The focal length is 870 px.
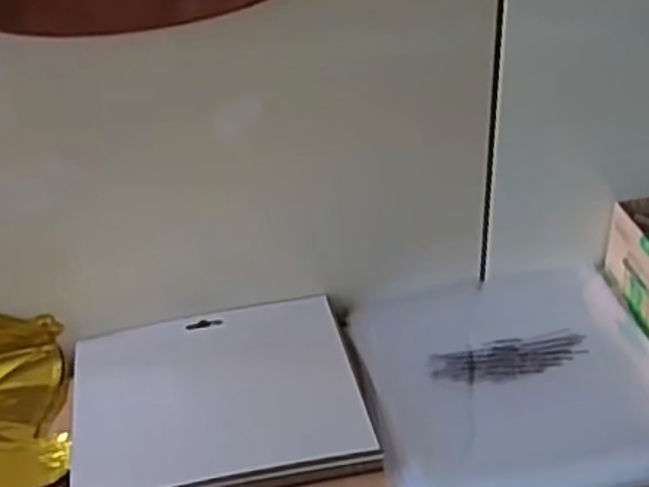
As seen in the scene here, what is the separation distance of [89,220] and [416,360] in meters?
0.42

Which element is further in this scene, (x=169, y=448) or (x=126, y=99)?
(x=126, y=99)

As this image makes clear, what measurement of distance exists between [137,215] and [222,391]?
346 millimetres

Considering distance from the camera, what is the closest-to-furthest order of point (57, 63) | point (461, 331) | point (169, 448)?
point (169, 448)
point (461, 331)
point (57, 63)

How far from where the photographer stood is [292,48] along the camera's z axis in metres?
0.89

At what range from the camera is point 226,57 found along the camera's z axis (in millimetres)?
890

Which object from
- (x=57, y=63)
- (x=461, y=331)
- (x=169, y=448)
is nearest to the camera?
(x=169, y=448)

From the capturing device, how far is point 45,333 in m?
0.65

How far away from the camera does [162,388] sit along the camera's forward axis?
612 millimetres

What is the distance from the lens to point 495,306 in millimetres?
690

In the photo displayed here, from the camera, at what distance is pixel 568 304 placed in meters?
0.69

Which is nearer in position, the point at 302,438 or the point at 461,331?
the point at 302,438

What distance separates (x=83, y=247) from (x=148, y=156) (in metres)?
0.11

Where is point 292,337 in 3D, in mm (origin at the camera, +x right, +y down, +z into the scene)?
(-24, 70, 644)

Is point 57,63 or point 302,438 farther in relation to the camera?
point 57,63

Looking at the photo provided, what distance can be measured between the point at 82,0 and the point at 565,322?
414 mm

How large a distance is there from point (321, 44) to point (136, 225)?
266 mm

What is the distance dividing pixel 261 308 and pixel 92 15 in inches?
9.90

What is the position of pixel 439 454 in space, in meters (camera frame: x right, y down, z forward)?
(0.075, 0.137, 0.564)

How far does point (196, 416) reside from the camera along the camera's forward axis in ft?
1.95

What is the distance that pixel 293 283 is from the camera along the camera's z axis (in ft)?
2.36

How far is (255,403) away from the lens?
1.968 feet

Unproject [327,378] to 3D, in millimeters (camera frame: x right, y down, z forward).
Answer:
(2, 95, 609)
